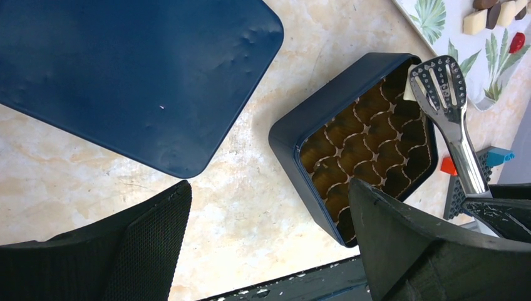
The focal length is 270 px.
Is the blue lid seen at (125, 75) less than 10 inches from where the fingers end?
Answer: Yes.
